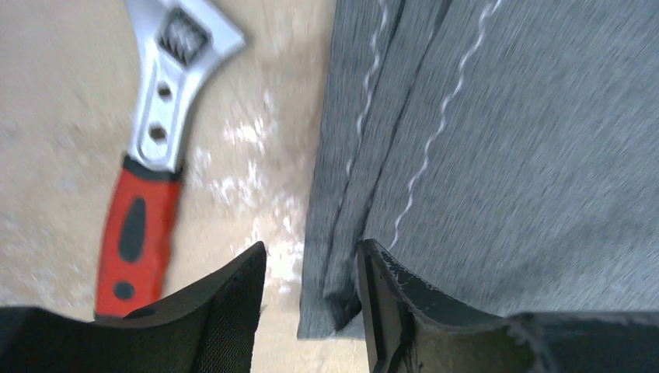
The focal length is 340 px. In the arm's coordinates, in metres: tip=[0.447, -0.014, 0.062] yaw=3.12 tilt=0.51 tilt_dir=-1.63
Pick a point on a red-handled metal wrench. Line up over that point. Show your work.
Red-handled metal wrench: pixel (188, 38)
Where the gripper would land: (318, 209)
Gap right in the image ≈ -0.058 m
Gap up in the image ≈ 0.088 m
Image right, in the arm's axes = (cos(yaw), sin(yaw)) = (cos(3.12), sin(3.12)) = (-1.000, 0.022)
Image up, in the arm's axes = (-sin(yaw), cos(yaw)) = (-0.022, -1.000)
Move = gap right × image right + gap up × image up = -0.058 × (-1.000, 0.022) + 0.088 × (-0.022, -1.000) = (0.056, -0.089) m
Target = tip + move = (0.447, -0.014) + (0.056, -0.089) = (0.503, -0.103) m
Distance to move = √(0.056² + (-0.089)²) = 0.105 m
Lined up before moving (within 0.02 m)? 0.105 ≥ 0.02, so no
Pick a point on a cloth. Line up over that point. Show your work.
Cloth: pixel (509, 206)
Where the gripper would land: (318, 209)
Gap right in the image ≈ 0.113 m
Gap up in the image ≈ -0.001 m
Image right, in the arm's axes = (cos(yaw), sin(yaw)) = (cos(3.12), sin(3.12)) = (-1.000, 0.022)
Image up, in the arm's axes = (-sin(yaw), cos(yaw)) = (-0.022, -1.000)
Move = gap right × image right + gap up × image up = 0.113 × (-1.000, 0.022) + (-0.001) × (-0.022, -1.000) = (-0.113, 0.003) m
Target = tip + move = (0.447, -0.014) + (-0.113, 0.003) = (0.334, -0.011) m
Distance to move = √((-0.113)² + 0.003²) = 0.113 m
Lined up before moving (within 0.02 m)? 0.113 ≥ 0.02, so no
